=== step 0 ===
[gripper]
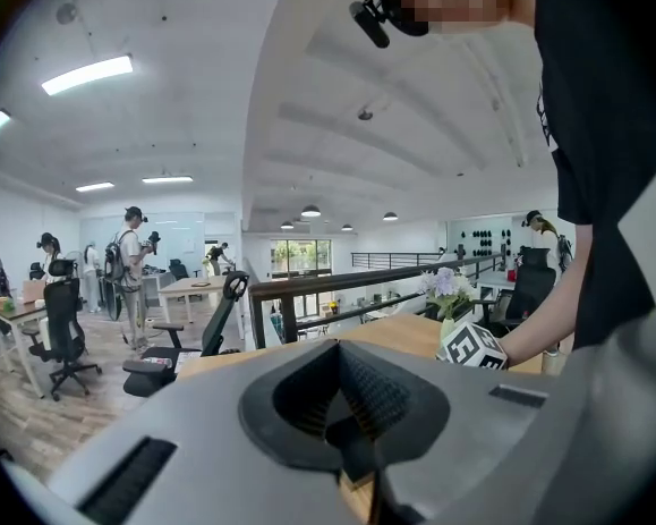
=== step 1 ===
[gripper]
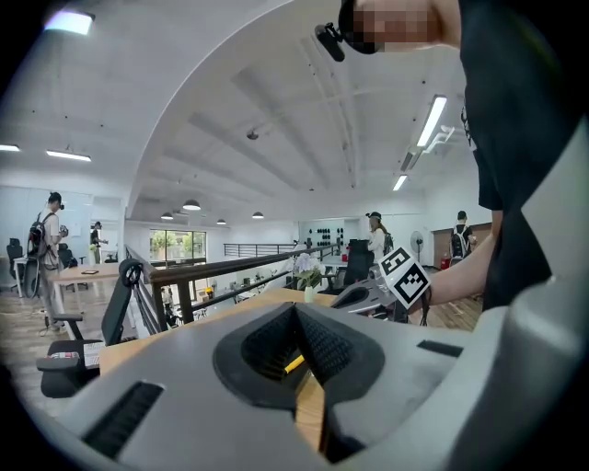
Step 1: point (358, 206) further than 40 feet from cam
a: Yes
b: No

b

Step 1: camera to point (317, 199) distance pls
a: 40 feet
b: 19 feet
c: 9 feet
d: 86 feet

b

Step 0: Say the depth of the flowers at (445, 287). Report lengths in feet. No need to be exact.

2 feet.

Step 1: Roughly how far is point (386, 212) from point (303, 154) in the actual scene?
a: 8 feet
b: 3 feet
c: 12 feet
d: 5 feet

c

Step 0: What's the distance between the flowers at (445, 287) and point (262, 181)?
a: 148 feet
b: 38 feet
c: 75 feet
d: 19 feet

d

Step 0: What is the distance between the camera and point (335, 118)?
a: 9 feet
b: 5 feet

a

